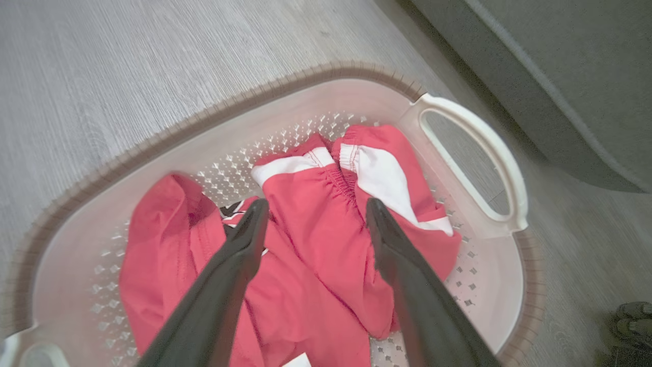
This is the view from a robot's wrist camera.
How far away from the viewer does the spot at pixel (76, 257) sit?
15.0 centimeters.

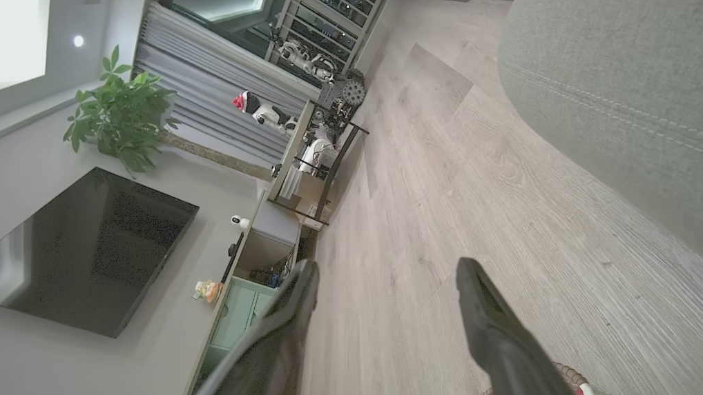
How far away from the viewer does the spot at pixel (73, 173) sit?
279.9 centimeters.

